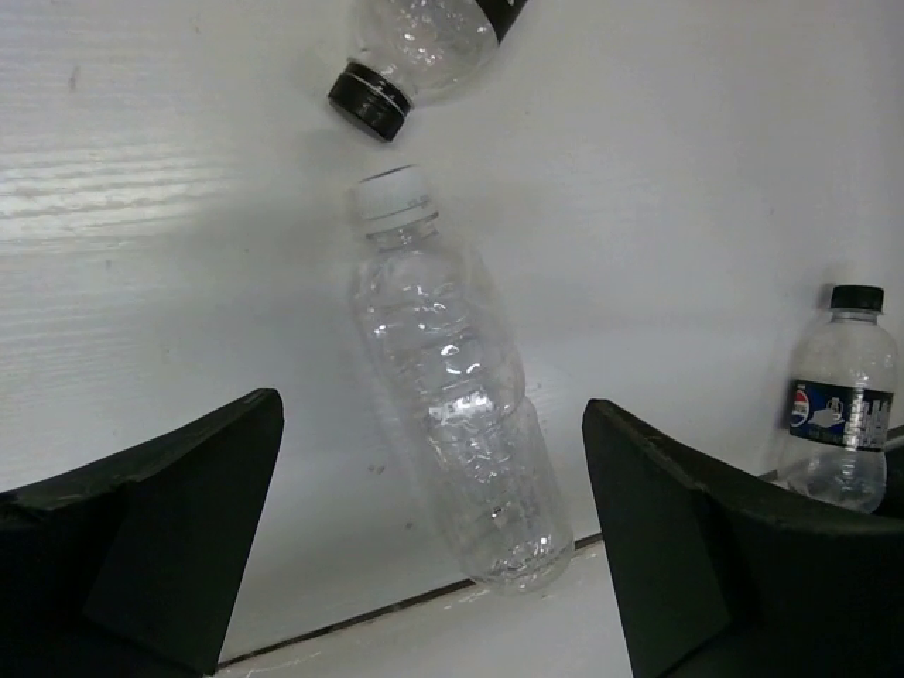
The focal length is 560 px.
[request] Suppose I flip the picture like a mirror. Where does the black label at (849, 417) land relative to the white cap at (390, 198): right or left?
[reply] left
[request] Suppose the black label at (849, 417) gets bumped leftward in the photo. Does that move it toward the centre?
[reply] yes
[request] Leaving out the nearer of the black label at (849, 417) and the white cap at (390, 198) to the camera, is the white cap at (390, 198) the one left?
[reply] no
